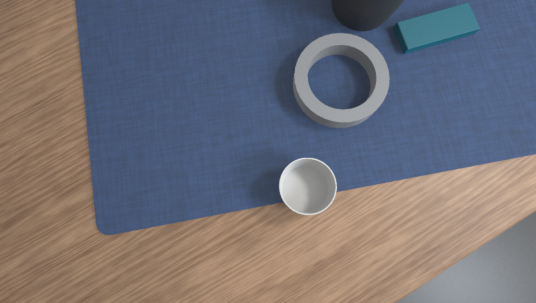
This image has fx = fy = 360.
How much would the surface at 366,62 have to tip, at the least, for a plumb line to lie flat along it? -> 0°.
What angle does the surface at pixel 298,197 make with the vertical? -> 90°.
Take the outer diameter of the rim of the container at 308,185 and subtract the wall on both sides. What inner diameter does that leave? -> 6 cm.
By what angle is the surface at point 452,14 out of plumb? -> 90°.
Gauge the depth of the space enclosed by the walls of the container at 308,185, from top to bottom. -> 3 cm.
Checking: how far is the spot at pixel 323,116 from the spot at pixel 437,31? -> 17 cm.
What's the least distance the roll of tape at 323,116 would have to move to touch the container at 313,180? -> 5 cm.
